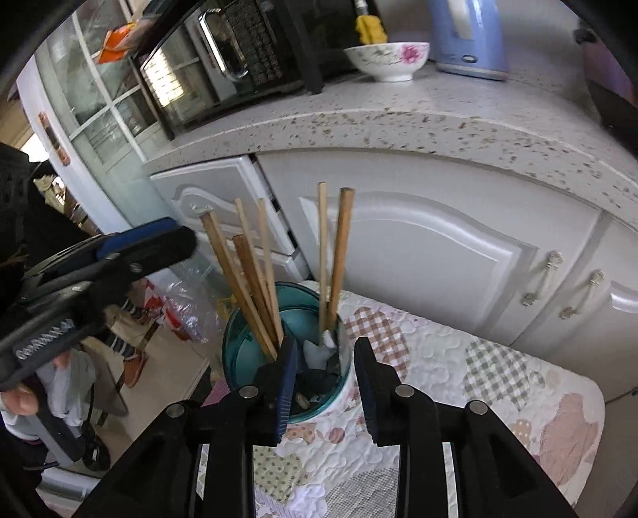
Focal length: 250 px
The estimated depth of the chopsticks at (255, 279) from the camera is 21.7 cm.
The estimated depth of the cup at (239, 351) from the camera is 23.1 cm.
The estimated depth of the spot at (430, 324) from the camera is 30.8 cm.
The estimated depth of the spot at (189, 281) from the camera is 62.3 cm.
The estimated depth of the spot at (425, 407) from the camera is 6.8 cm.
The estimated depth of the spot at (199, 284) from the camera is 63.5 cm.
